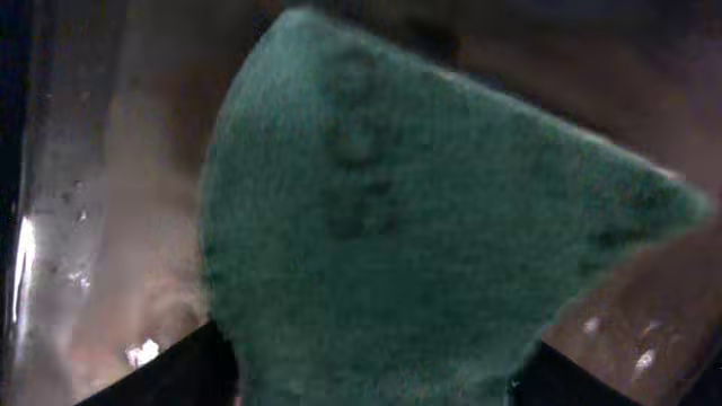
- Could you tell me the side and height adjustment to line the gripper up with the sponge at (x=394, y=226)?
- Move 0.007 m right and 0.034 m up to align with the sponge at (x=394, y=226).
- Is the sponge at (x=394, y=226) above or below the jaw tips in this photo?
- In the photo, the sponge at (x=394, y=226) is above the jaw tips.
